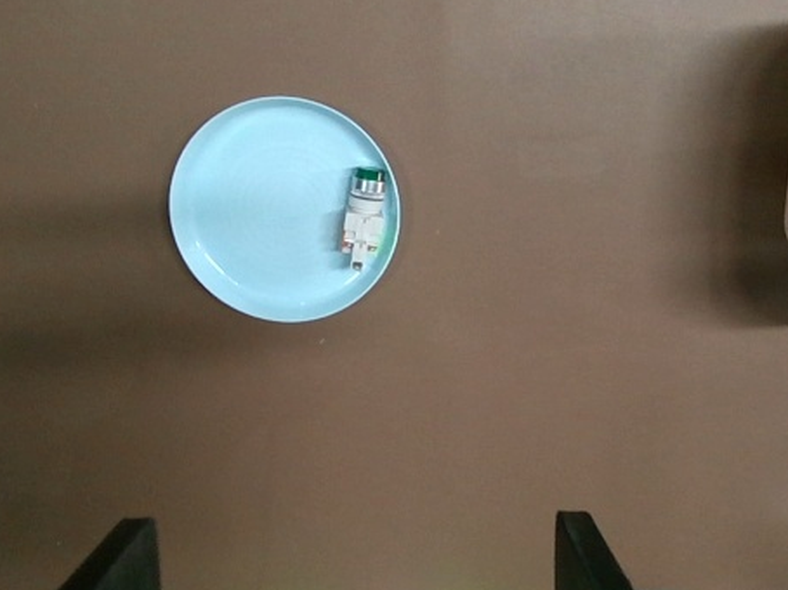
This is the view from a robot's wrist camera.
In the wrist camera image, pointing straight at the light blue plate at (x=261, y=183) requires the gripper to move up.
